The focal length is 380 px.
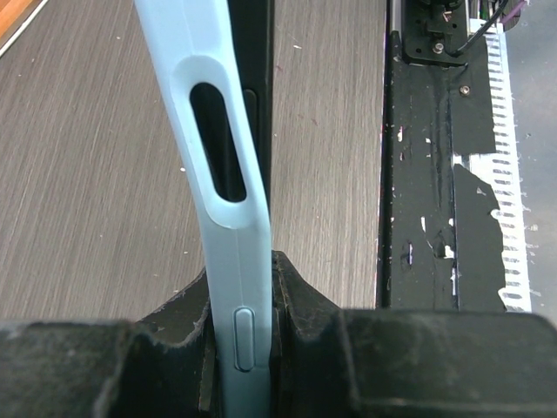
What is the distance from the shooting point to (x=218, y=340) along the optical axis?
0.076m

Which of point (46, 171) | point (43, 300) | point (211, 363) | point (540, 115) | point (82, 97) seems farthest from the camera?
point (540, 115)

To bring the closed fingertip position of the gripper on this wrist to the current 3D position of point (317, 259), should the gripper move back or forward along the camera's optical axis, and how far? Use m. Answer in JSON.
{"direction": "forward", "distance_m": 0.193}

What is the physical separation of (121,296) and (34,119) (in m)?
0.202

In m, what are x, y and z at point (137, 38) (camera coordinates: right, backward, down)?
(-0.154, -0.399, -0.185)

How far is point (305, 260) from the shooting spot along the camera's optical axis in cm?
34.1

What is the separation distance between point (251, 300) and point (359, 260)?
0.940 ft

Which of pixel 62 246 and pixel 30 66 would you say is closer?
pixel 62 246

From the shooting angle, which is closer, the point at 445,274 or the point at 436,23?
the point at 445,274

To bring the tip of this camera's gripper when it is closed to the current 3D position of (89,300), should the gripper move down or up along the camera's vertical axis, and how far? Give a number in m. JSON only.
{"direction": "down", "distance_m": 0.060}

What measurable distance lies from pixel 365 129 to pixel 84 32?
0.319m

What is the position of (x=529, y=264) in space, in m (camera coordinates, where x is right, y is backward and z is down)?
(0.230, -0.354, 0.051)

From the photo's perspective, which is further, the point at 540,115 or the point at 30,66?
the point at 540,115

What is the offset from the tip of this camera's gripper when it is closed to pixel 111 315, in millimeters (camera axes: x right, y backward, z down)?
(-131, -162, 72)

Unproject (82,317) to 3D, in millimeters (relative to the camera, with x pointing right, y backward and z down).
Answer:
(-167, -309, 92)

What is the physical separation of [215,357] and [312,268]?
0.876ft

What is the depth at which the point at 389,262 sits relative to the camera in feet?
1.140

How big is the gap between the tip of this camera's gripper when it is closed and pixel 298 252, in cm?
19.7

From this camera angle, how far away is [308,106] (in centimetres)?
39.0

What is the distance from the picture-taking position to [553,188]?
0.380 m

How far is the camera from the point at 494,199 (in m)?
0.370

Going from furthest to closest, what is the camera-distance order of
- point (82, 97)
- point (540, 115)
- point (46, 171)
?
point (540, 115)
point (82, 97)
point (46, 171)

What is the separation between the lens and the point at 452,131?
0.389 metres

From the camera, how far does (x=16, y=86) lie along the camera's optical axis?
369mm

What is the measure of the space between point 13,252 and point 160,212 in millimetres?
134

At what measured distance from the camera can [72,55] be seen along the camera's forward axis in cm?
38.6

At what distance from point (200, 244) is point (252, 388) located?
0.263 m
